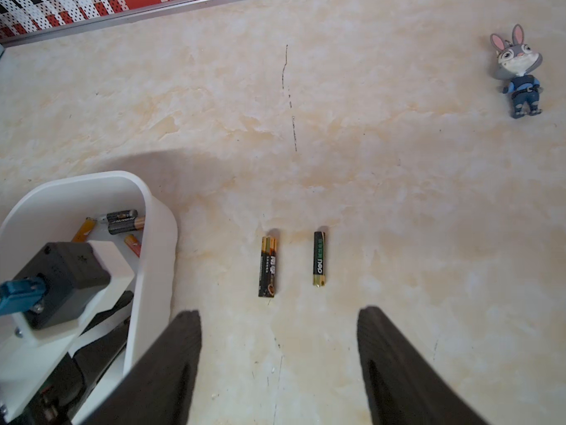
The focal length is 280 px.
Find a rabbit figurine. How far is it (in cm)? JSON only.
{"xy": [519, 61], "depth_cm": 25.6}
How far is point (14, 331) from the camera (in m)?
0.161
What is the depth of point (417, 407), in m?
0.064
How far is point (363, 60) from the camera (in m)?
0.329
